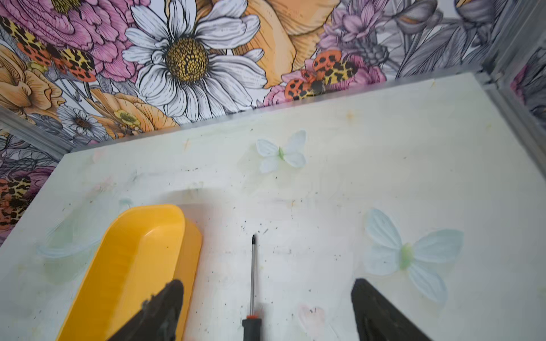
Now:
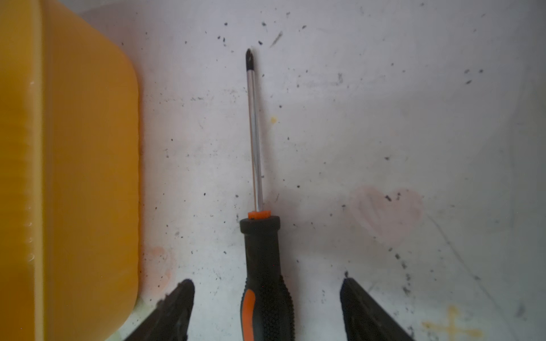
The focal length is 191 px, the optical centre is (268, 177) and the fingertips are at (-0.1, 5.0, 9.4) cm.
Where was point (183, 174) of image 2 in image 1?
[215, 292]
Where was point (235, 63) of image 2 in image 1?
[247, 239]
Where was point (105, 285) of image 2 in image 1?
out of view
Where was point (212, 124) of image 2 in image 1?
[234, 266]
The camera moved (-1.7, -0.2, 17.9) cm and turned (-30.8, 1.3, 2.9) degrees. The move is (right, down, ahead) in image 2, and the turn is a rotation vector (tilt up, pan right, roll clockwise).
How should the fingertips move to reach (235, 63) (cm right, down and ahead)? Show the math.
In image 1: (247, 239)
Lens distortion: small, but non-square pixels can throw off triangulation
Depth ≈ 13.5 cm
Right of the camera ≈ -2.3 cm
Down from the camera ≈ -7.6 cm
From the fingertips = (right, down, depth) - fingertips = (-2.3, -7.6, 13.5) - (-0.1, 5.0, 9.4) = (-2.2, -12.6, 4.1) cm
Would closing now pinch that exact spot? no
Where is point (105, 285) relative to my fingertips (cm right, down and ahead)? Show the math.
In image 1: out of view, so can't triangulate
Depth ≈ 12.4 cm
Right of the camera ≈ -10.6 cm
Down from the camera ≈ 6.5 cm
From the fingertips = (right, down, depth) - fingertips = (-10.6, 6.5, 12.4) - (-0.1, 5.0, 9.4) = (-10.5, 1.5, 3.0) cm
Would closing now pinch that exact spot? no
